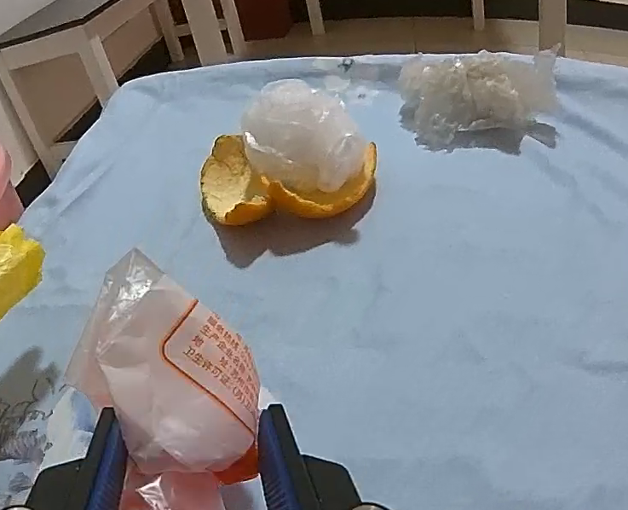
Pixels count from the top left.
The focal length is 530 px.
[request] Estimate depth: pixel (217,355). In m, please.
[reply] 0.124
[request] Work out which of pixel (186,49) and pixel (556,164) is closer to the camera.
[reply] pixel (556,164)
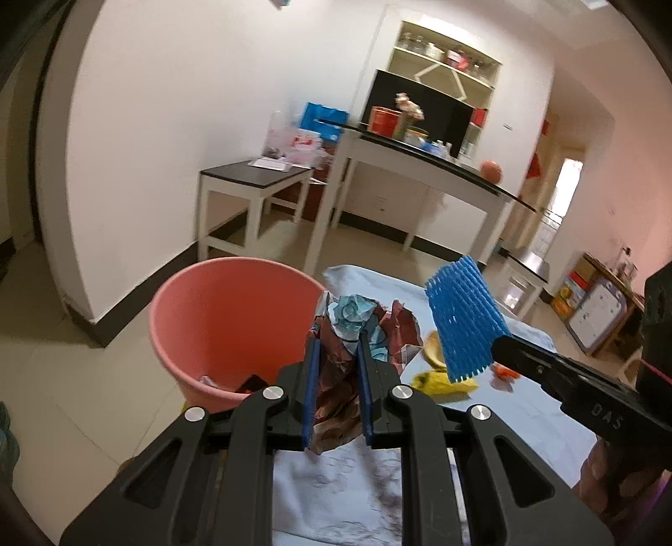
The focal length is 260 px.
[request] Estimate depth: pixel (319,157). In m, please.
[reply] 1.562
[request] Work out which of pixel (506,288) and pixel (516,171) is closer to the camera.
[reply] pixel (516,171)
